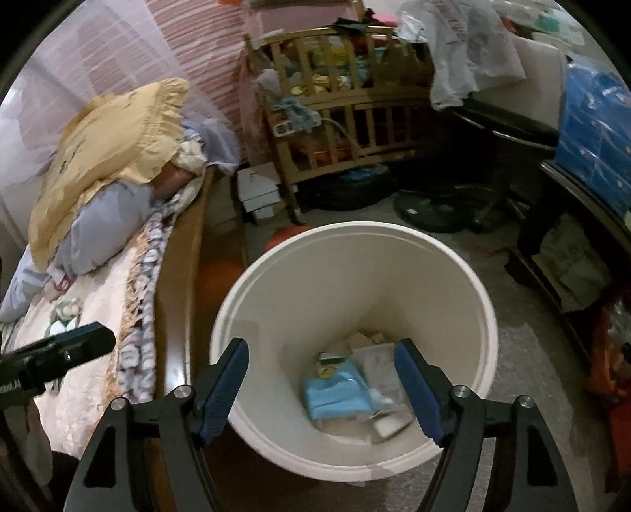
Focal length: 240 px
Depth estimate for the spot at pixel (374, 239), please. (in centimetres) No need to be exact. 29 cm
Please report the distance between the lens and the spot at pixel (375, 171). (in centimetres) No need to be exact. 99 cm
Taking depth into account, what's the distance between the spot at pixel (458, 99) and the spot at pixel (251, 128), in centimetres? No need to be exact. 112 cm
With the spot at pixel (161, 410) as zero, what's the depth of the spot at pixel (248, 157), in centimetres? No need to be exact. 125 cm
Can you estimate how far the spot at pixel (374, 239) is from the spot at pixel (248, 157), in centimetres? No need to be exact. 133 cm
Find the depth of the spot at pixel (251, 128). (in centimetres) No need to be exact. 120 cm
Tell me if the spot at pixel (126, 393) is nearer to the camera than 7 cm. No
